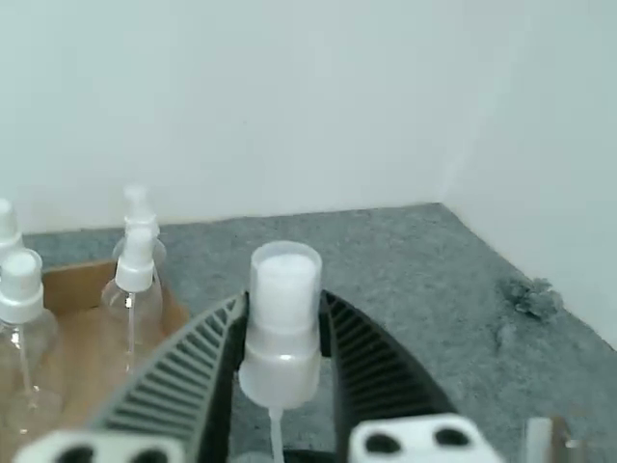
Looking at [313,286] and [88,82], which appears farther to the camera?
[88,82]

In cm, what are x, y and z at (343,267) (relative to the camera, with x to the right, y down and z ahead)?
(3.9, 3.5, 46.8)

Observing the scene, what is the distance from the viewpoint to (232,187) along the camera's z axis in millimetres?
539

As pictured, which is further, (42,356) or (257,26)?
(257,26)

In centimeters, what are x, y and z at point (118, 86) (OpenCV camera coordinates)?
(-17.9, -14.0, 41.3)

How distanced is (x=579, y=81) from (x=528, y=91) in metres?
0.068

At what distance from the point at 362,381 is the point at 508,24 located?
60.6 cm

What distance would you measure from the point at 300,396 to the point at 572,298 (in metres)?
0.595

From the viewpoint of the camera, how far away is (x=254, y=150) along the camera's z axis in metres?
0.522

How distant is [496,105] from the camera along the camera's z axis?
2.102 feet

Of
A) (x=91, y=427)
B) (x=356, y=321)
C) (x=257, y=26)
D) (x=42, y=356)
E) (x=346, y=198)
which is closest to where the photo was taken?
(x=91, y=427)

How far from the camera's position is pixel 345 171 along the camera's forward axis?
0.601m

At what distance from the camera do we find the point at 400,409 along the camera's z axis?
0.266ft

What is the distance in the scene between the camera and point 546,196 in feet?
2.063

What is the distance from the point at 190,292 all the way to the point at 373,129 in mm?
324

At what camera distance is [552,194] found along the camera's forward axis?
621 millimetres

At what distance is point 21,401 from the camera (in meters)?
0.305

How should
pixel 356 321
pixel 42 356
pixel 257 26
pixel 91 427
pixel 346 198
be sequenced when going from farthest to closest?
pixel 346 198 → pixel 257 26 → pixel 42 356 → pixel 356 321 → pixel 91 427

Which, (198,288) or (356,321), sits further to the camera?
(198,288)

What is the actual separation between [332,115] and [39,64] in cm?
30.7

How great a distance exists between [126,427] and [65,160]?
16.93 inches

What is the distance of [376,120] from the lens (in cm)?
56.8

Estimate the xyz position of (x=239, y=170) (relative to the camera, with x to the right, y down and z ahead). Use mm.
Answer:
(-83, -79, 530)
